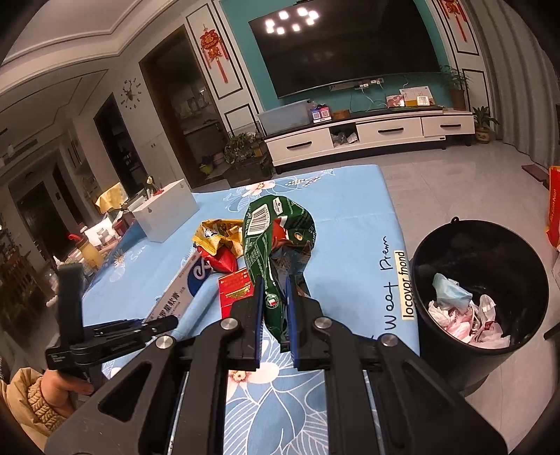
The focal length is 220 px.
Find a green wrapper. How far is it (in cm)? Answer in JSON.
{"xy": [276, 245], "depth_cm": 12.2}
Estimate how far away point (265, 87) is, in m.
1.842
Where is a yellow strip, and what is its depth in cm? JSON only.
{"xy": [406, 285], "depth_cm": 21.5}
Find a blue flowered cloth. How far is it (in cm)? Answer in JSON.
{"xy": [353, 217], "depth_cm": 36.7}
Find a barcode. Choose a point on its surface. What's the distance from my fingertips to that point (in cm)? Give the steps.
Where the fingertips would meet: pixel (279, 287), depth: about 12.9 cm
Barcode: pixel (259, 220), depth: about 13.8 cm
Ahead = object depth - fingertip depth = 13.8 - 12.9 = 0.9 cm
Right of the fingertips: about -1.3 cm
Down from the fingertips: about -4.1 cm
Straight-line distance = sqrt(ahead^2 + right^2 + down^2) = sqrt(0.9^2 + (-1.3)^2 + (-4.1)^2) = 4.4 cm
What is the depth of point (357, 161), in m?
1.732
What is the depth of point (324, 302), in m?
0.244
